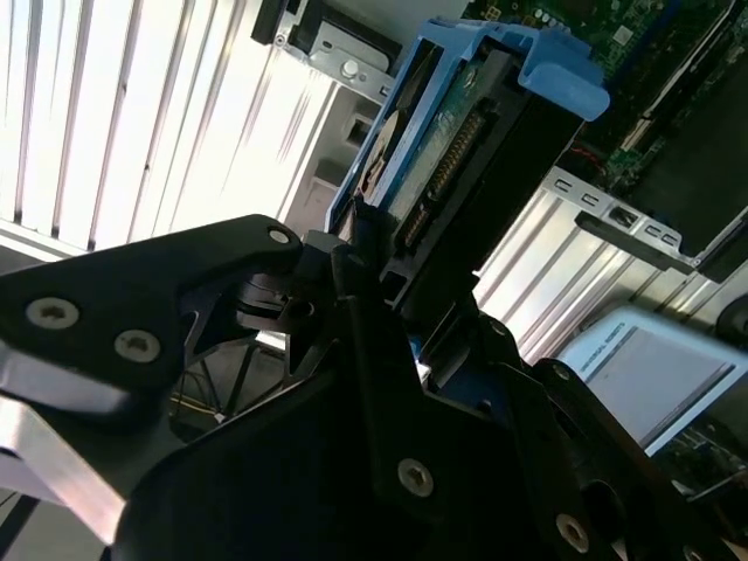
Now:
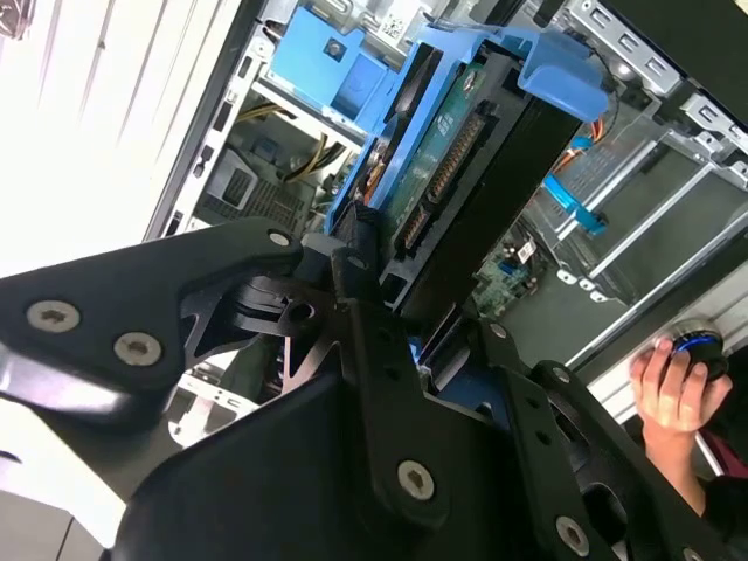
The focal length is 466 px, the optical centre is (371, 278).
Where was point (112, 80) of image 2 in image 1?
out of view
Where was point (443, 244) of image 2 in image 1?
moved
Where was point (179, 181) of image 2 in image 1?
out of view
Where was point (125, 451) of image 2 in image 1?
on the gripper
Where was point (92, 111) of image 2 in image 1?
out of view
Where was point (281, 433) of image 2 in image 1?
on the gripper
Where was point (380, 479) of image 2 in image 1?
on the gripper
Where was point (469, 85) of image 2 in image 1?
moved
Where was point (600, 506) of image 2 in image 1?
on the gripper
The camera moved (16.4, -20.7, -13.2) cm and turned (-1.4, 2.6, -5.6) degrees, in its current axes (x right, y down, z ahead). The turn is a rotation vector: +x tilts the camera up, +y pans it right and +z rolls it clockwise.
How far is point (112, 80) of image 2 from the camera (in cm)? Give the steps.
Match in image 1: out of view, so can't triangulate
Depth by eye ≈ 43.1 cm
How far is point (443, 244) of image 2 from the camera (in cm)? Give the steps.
Match in image 1: it moved, so can't triangulate
Depth by eye ≈ 12.0 cm
